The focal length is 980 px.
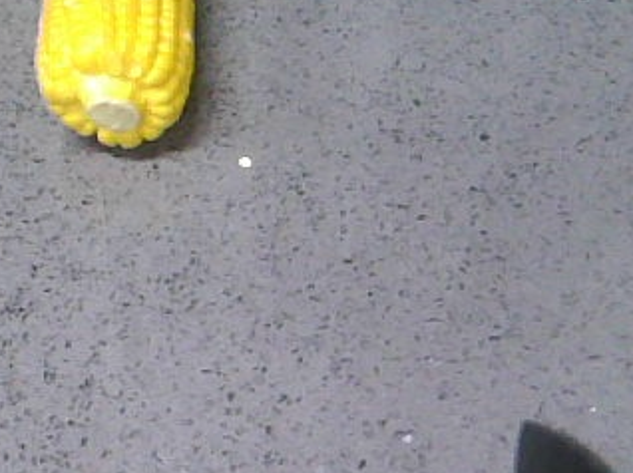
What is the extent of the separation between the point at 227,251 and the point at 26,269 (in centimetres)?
6.3

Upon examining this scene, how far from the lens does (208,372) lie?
282mm

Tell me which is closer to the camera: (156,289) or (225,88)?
(156,289)

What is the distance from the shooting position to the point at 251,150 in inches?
13.22

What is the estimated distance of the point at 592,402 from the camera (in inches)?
11.24

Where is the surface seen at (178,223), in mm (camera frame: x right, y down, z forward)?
(-45, -4, 315)

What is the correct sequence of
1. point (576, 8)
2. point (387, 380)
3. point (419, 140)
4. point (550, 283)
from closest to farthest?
1. point (387, 380)
2. point (550, 283)
3. point (419, 140)
4. point (576, 8)

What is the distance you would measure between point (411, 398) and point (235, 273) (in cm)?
6.6

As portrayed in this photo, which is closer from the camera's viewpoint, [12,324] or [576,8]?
[12,324]

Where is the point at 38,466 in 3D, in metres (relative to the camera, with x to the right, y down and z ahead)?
(-0.075, 0.063, 0.260)

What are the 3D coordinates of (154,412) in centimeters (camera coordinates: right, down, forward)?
(-4.6, 5.0, 27.2)

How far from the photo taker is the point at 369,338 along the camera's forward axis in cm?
29.3

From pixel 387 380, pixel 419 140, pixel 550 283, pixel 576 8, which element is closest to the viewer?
pixel 387 380

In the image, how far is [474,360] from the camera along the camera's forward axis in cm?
29.1

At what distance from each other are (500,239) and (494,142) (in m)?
0.042

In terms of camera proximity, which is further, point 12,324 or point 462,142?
point 462,142

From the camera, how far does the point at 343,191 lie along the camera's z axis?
0.327 meters

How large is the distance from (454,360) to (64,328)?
116 millimetres

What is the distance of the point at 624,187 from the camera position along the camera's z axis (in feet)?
1.101

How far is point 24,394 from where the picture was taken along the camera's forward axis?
0.272 m

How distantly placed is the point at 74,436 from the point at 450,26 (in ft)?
0.694

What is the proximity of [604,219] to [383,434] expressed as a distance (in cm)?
10.8

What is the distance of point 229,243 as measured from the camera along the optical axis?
0.311 m
